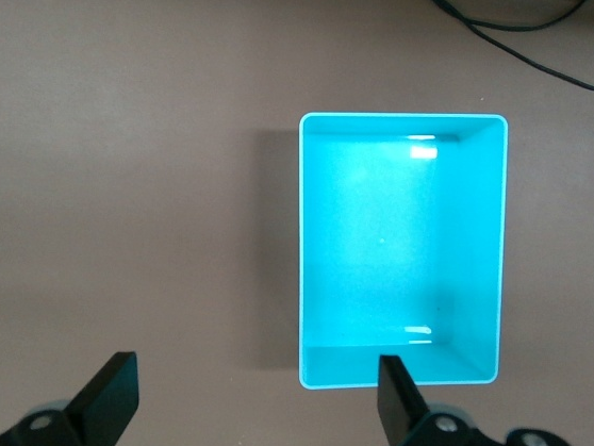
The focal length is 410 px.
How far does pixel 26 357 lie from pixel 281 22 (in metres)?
0.575

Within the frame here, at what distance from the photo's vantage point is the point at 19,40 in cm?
52.0

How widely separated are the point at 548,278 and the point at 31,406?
757 millimetres

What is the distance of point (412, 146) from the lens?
567mm

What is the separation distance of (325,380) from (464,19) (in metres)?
0.508

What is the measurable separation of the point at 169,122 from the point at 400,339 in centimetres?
43.9

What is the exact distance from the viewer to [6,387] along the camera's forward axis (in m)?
0.563

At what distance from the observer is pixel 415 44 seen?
0.555m

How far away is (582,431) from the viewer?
2.058 feet

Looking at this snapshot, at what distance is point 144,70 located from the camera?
53.4cm

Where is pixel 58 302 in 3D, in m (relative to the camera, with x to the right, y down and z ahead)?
(-0.327, 0.109, 0.556)

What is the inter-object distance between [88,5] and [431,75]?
18.28 inches

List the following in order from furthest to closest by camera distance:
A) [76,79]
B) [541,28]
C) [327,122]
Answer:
[541,28], [76,79], [327,122]

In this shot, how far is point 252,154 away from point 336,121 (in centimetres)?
13.0

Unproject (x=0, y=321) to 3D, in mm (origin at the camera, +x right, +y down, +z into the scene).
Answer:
(-406, 136, 553)

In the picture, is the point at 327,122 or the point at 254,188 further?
the point at 254,188

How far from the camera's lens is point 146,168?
0.547 m

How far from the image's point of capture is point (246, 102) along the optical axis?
547 mm

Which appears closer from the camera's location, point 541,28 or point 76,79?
point 76,79

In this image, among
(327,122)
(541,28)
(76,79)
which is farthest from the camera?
(541,28)

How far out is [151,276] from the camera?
56.1 cm

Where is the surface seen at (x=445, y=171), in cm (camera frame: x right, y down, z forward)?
(20.6, -7.1, 57.3)

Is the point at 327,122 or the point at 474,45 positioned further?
the point at 474,45
